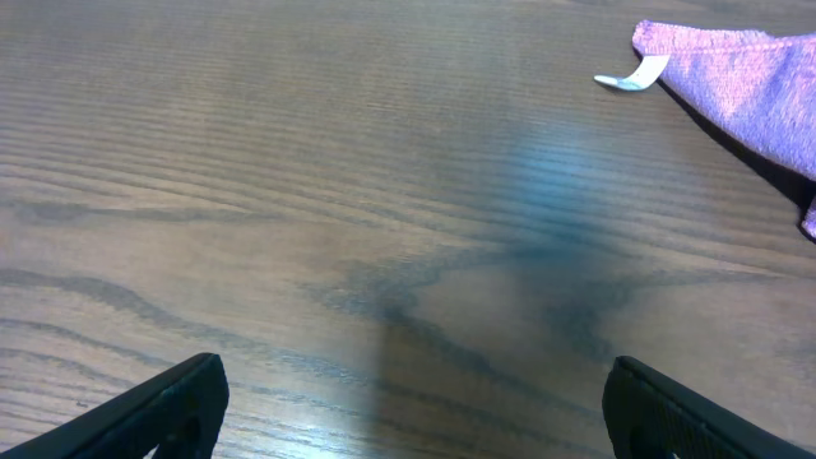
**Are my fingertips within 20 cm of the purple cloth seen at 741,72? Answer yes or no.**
no

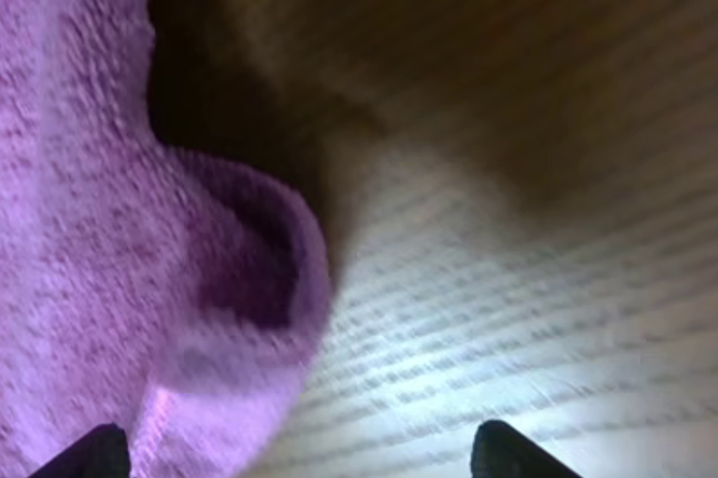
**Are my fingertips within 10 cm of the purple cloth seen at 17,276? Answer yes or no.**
yes

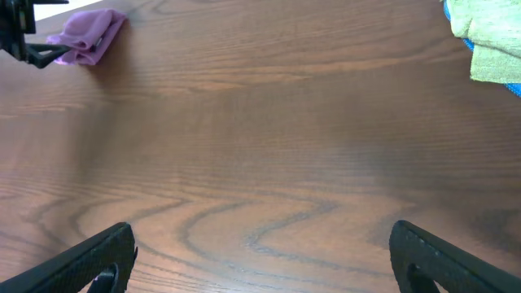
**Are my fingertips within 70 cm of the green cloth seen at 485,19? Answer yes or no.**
yes

